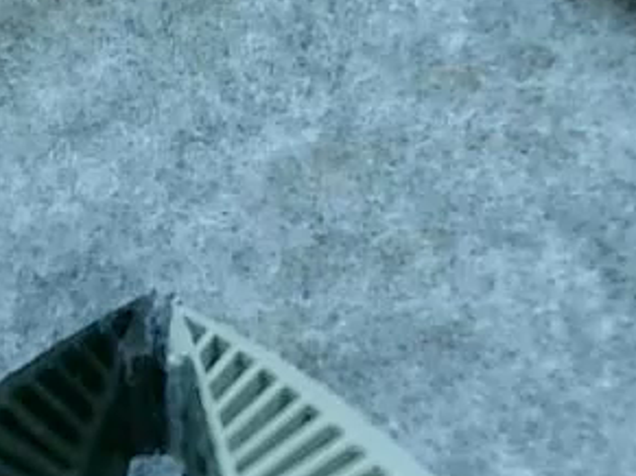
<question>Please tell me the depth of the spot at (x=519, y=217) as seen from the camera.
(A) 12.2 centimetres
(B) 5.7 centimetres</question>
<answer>(A) 12.2 centimetres</answer>
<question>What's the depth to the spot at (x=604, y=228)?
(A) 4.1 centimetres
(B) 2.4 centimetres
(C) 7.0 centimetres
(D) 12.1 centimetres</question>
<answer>(D) 12.1 centimetres</answer>
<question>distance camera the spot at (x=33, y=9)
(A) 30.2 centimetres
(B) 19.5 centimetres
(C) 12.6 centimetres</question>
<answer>(C) 12.6 centimetres</answer>
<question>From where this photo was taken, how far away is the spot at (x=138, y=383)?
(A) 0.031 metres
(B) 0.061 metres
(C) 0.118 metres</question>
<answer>(C) 0.118 metres</answer>
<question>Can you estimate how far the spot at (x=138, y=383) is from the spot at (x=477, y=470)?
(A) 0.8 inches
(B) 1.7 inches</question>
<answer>(B) 1.7 inches</answer>
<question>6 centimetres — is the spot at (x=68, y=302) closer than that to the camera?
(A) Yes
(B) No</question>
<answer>(B) No</answer>
